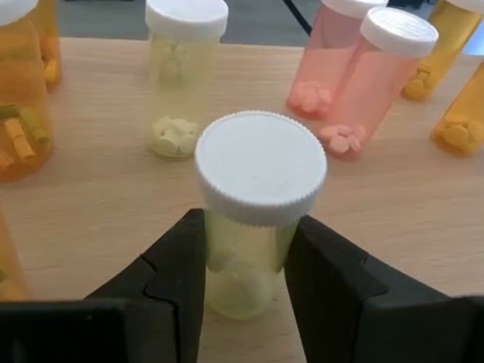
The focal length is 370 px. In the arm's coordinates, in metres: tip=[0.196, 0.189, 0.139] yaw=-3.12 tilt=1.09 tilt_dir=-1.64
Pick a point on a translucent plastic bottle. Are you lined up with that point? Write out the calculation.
Translucent plastic bottle: pixel (255, 228)
Going straight down, the gripper lands at: (241, 227)
Gap right in the picture ≈ -0.004 m
Gap up in the picture ≈ -0.018 m
Picture right, in the arm's axes = (cos(yaw), sin(yaw)) = (cos(-3.12), sin(-3.12)) = (-1.000, -0.022)
Picture up, in the arm's axes = (-sin(yaw), cos(yaw)) = (0.022, -1.000)
Move = gap right × picture right + gap up × picture up = -0.004 × (-1.000, -0.022) + (-0.018) × (0.022, -1.000) = (0.004, 0.018) m
Goal = tip + move = (0.196, 0.189) + (0.004, 0.018) = (0.200, 0.207) m
Length of the move = √(0.004² + 0.018²) = 0.018 m
Lined up (within 0.02 m)? 0.018 < 0.02, so yes
